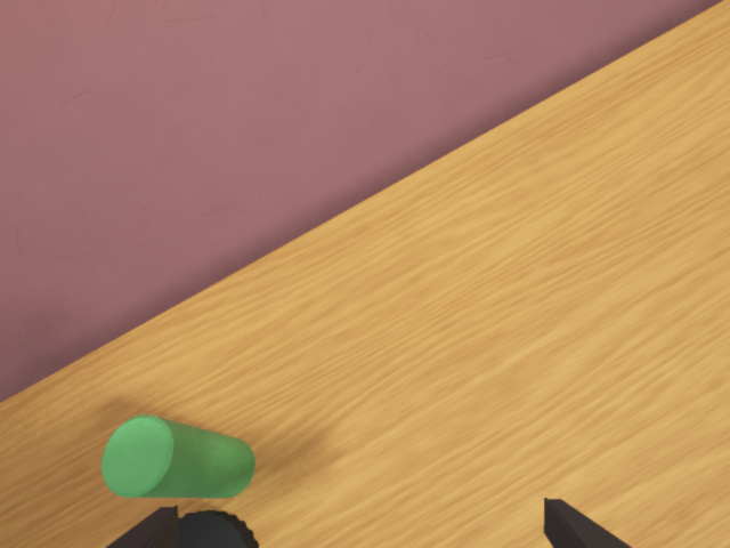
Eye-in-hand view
The separation between the fingertips and the spot at pixel x=38, y=59 measures 0.356 m.
Compared with the fingertips, the spot at pixel x=139, y=373 sits off to the side by 0.118 m to the left.
The off-center distance of the cylinder from the gripper centerline is 0.062 m to the left.
The distance from the fingertips to the spot at pixel x=89, y=441 is 0.193 m.
